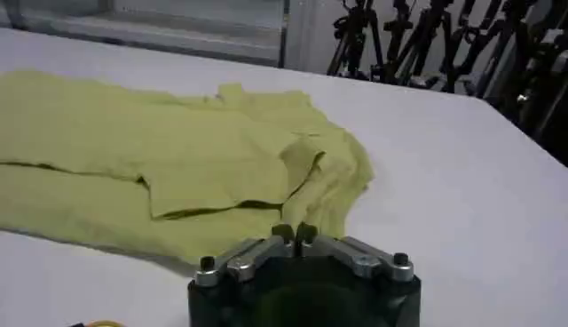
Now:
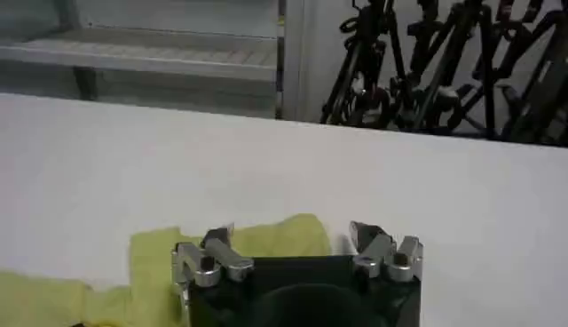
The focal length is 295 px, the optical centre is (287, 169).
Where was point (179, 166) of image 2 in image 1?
[219, 82]
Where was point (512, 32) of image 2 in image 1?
[472, 36]
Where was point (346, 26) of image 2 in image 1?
[338, 23]
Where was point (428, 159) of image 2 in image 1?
[370, 92]
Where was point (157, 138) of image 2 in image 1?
[203, 70]
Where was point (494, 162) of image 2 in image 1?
[411, 97]
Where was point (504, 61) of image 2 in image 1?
[466, 61]
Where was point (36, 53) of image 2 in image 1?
[85, 27]
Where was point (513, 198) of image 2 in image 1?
[413, 110]
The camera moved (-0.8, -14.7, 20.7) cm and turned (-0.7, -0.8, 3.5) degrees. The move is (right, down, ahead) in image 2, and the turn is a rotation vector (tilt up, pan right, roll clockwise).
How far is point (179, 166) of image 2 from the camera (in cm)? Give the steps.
In image 1: (219, 82)
Lens distortion: small
Without the rotation = (219, 82) rotated by (0.7, 0.8, -3.5) degrees = (218, 83)
Parallax in y = 83 − 166 = -83 px
Pixels from centre = 83 − 169 = -86 px
Depth = (focal length × move down − pixels from centre × move ahead) ÷ parallax = (295 × (-14.7) − (-86) × 20.7) ÷ (-83) = (-4336.5 − (-1780.2)) ÷ (-83) = -2556.3 ÷ (-83) = 30.8 cm
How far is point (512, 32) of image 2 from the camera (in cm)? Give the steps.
In image 1: (472, 36)
Lens distortion: small
Without the rotation = (472, 36) rotated by (0.7, 0.8, -3.5) degrees = (470, 19)
Parallax in x = 470 − 512 = -42 px
Pixels from centre = 470 − 287 = 183 px
Depth = (focal length × move right − pixels from centre × move ahead) ÷ parallax = (295 × (-0.8) − 183 × 20.7) ÷ (-42) = (-236 − 3788.1) ÷ (-42) = -4024.1 ÷ (-42) = 95.8 cm
